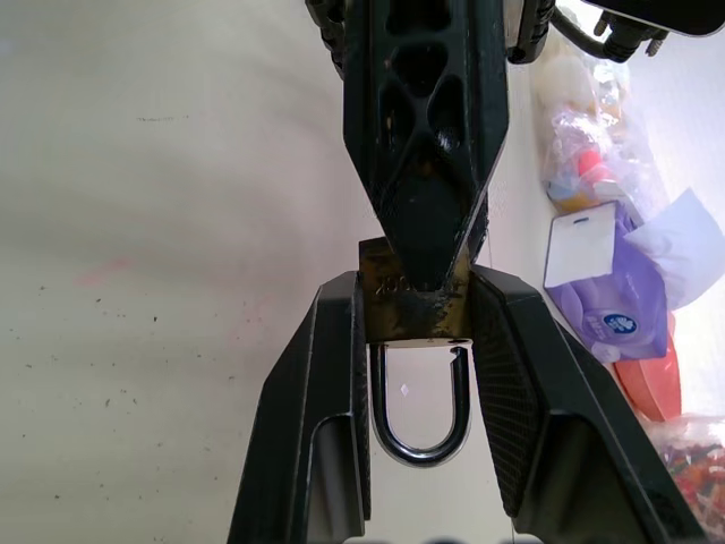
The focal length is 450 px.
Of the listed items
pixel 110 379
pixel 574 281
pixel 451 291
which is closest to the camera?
pixel 451 291

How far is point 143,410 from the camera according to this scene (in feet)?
0.442

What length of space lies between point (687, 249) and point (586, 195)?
0.283ft

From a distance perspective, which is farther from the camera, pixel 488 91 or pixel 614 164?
pixel 614 164

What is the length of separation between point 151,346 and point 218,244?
4.5cm

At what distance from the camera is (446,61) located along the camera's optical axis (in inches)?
2.96

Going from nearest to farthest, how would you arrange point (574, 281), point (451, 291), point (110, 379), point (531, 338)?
point (531, 338) → point (451, 291) → point (110, 379) → point (574, 281)

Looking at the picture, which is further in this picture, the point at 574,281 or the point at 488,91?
the point at 574,281

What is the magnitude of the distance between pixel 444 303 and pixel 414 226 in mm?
19

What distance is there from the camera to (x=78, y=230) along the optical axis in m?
0.135

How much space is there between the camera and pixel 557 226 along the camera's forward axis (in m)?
0.395

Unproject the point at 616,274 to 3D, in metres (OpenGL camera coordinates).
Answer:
(0.192, -0.003, -0.328)

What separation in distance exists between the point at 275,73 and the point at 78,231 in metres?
0.122

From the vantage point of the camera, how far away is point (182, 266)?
15.6 centimetres

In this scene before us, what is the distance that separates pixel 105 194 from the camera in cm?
14.3

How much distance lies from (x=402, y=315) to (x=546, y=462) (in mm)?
38

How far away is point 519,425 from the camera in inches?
2.57

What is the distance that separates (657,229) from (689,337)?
0.297 metres

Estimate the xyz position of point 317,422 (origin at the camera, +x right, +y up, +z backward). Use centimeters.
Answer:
(-0.5, -2.0, -6.0)

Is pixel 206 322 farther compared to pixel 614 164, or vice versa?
pixel 614 164

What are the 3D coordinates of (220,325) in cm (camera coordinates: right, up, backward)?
(-4.9, -2.0, -16.0)

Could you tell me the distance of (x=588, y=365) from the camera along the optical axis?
63 millimetres

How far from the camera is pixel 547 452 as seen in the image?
0.061 m
